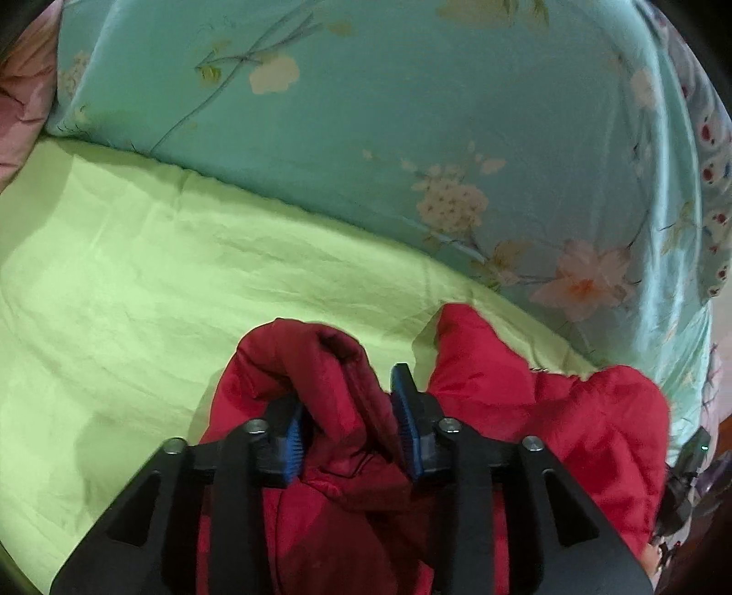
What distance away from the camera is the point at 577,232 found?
0.154 m

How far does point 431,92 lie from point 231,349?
0.185 metres

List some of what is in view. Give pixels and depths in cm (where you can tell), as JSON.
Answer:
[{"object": "bed", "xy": [160, 284], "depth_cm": 15.4}, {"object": "red jacket", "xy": [572, 412]}]

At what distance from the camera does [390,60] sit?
106mm

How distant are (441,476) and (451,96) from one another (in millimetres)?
167

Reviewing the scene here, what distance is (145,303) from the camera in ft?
0.476

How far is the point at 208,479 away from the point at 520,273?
0.239 meters

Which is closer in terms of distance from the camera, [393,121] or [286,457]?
[286,457]

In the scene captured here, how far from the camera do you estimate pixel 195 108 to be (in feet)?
0.441

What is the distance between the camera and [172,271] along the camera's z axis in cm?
16.0

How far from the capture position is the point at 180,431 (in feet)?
0.424

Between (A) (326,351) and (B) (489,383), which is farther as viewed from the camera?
(B) (489,383)

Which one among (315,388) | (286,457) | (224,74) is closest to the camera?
(286,457)

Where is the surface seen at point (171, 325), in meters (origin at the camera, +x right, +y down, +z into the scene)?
(-0.111, 0.015, 0.148)

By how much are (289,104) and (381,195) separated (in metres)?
0.084

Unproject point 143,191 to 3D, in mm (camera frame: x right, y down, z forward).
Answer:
(-161, -83, 162)

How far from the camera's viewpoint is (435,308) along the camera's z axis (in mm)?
207

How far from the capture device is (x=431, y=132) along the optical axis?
135 millimetres
